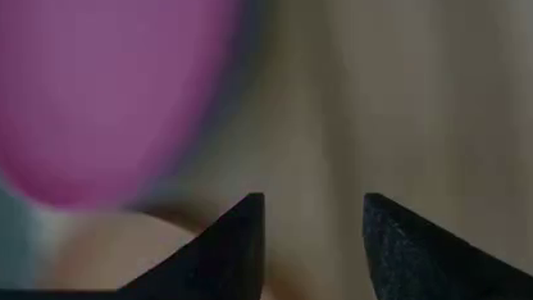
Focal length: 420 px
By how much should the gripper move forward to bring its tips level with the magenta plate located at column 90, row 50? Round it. About 11cm
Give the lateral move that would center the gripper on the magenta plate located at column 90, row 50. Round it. Left by 11cm
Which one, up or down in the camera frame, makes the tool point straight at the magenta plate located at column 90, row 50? Up
